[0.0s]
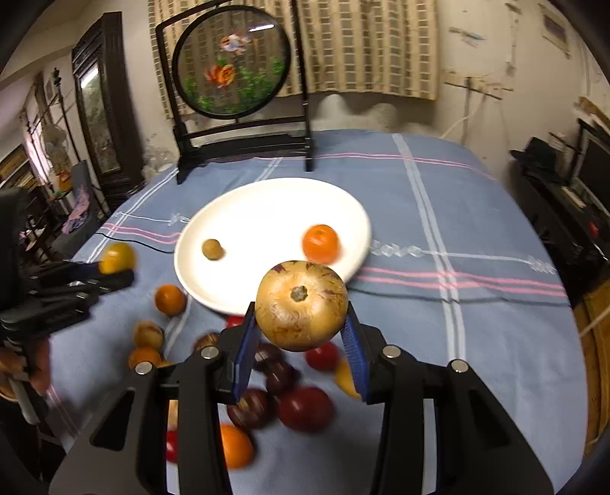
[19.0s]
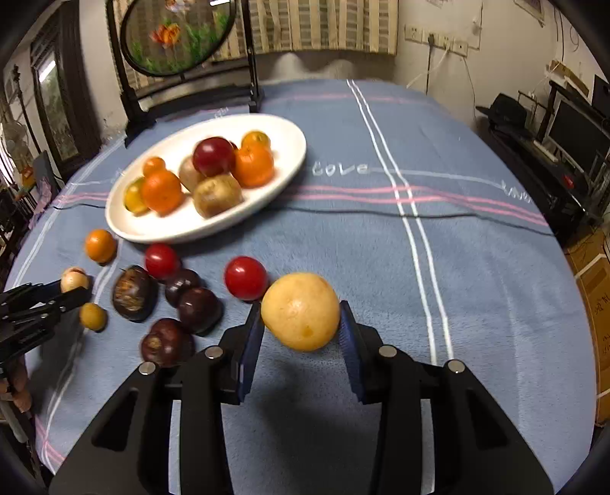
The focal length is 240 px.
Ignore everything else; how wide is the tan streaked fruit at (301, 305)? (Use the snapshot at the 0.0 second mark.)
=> ~0.043 metres
